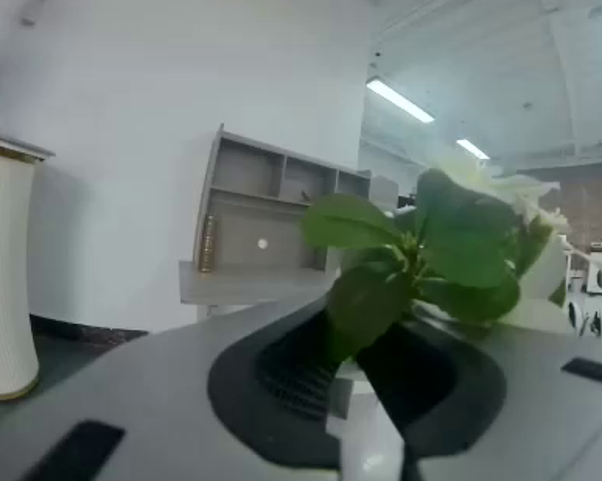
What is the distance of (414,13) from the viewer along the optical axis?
1274mm

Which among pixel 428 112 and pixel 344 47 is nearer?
pixel 344 47

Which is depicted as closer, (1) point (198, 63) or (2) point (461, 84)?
(1) point (198, 63)

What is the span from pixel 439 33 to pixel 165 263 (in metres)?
2.822

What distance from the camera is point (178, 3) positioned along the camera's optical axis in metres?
0.743

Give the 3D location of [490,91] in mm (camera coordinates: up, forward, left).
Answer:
(1859, 2022, -2475)

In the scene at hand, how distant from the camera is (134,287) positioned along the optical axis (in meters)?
0.965

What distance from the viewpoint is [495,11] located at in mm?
940

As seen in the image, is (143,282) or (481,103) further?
(481,103)

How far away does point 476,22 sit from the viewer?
1.136 m

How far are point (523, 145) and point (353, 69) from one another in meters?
4.572

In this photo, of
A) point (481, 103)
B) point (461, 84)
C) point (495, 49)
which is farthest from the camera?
point (481, 103)

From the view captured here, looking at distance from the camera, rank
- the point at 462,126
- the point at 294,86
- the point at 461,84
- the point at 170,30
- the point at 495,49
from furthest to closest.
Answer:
the point at 462,126, the point at 461,84, the point at 495,49, the point at 294,86, the point at 170,30

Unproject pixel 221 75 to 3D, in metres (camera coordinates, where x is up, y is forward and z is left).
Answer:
(0.764, 0.945, 0.418)

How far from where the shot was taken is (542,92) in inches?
65.95

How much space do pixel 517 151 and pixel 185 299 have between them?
19.546ft

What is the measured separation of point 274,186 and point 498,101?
136.18 inches

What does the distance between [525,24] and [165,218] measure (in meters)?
3.128

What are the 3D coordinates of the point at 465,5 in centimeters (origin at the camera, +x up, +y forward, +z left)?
(191.0, 100.7, -133.4)

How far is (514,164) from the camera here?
3550 mm

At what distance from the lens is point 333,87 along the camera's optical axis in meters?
1.244

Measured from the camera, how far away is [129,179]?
2.886ft

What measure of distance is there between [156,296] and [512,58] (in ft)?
11.821
